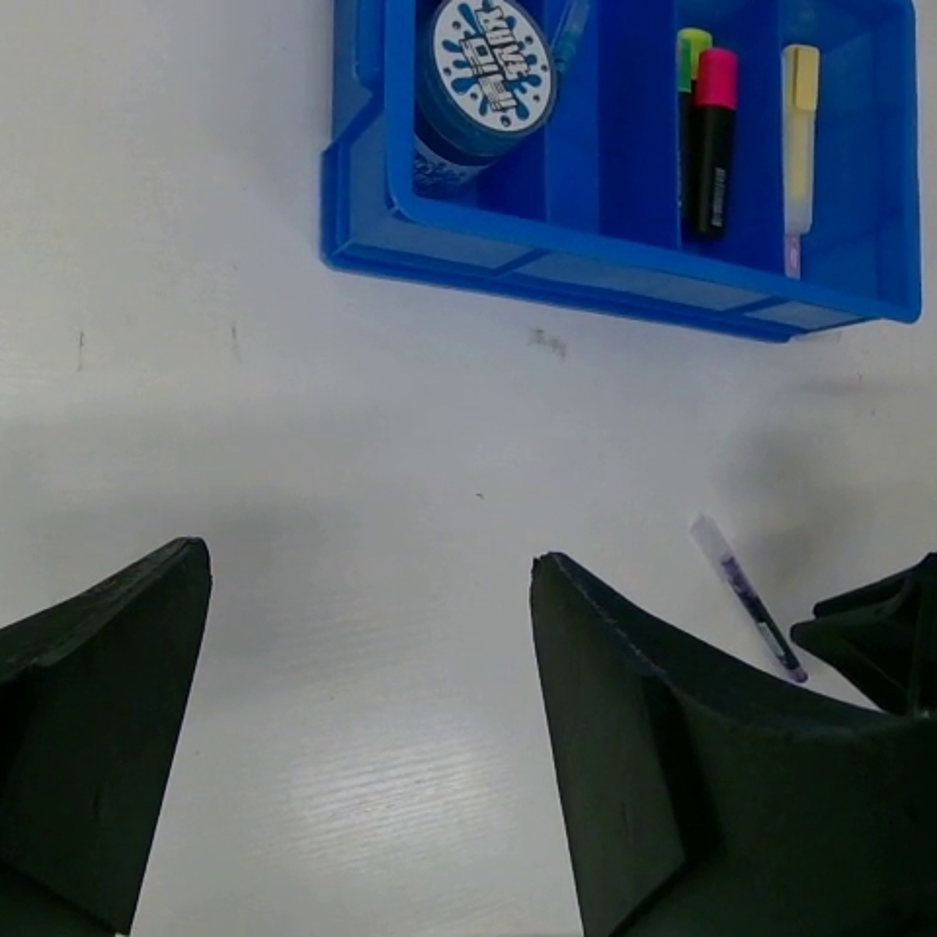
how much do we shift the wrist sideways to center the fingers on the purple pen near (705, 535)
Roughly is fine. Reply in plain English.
For the fingers to line up with the purple pen near (705, 535), the hand should shift 20 centimetres right.
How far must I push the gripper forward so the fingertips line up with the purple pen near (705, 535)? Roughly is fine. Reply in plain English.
Counting only the direction the gripper points, the purple pen near (705, 535) is ahead of the jaw tips by 19 centimetres.
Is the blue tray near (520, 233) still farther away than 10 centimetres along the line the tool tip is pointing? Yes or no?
yes
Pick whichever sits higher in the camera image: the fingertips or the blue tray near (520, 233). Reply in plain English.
In the camera image, the blue tray near (520, 233) appears higher than the fingertips.
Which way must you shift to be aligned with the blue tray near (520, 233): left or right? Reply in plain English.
To bring the tool in line with the blue tray near (520, 233), nudge it right.
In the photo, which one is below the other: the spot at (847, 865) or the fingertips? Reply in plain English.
In the photo, the spot at (847, 865) is below the fingertips.
